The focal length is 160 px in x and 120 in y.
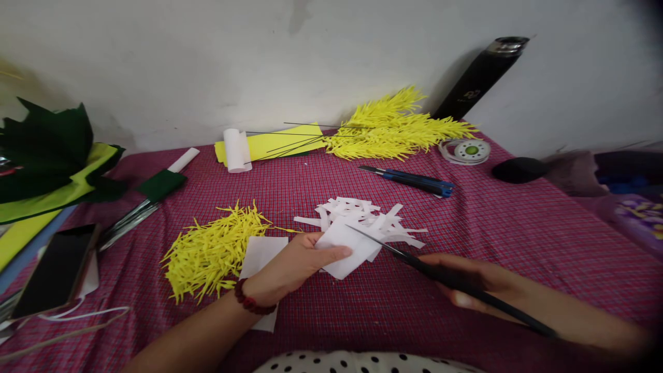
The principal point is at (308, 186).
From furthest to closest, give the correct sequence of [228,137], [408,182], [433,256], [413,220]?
[228,137] > [408,182] > [413,220] > [433,256]

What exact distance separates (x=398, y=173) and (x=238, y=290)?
1.203ft

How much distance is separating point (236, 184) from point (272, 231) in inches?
6.86

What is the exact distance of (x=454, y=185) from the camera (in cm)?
31.8

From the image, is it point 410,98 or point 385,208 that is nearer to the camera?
point 385,208

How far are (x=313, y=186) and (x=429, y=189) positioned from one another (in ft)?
0.751

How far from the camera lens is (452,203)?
0.302 m

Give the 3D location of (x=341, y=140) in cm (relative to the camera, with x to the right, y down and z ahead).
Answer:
(8.3, -15.2, 40.9)

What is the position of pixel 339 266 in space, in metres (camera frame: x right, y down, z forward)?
(0.040, 0.136, 0.210)

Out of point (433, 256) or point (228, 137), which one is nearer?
point (433, 256)

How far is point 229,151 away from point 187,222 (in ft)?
0.749

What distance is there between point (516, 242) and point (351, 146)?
1.149 ft

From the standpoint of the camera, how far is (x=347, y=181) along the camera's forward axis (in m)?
0.358

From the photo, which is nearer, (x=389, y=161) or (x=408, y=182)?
(x=408, y=182)

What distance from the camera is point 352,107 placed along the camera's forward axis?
1.384 ft

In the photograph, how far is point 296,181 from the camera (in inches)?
14.74

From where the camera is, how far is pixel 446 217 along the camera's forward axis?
0.945 ft

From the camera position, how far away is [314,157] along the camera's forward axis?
411mm

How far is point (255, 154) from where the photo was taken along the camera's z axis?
1.328 feet

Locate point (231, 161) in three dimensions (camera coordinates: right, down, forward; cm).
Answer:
(-18.3, -7.9, 39.6)

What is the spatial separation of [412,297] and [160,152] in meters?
0.731

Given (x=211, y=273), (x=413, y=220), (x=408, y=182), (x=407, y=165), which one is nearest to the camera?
(x=211, y=273)

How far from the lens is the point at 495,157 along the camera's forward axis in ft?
1.177
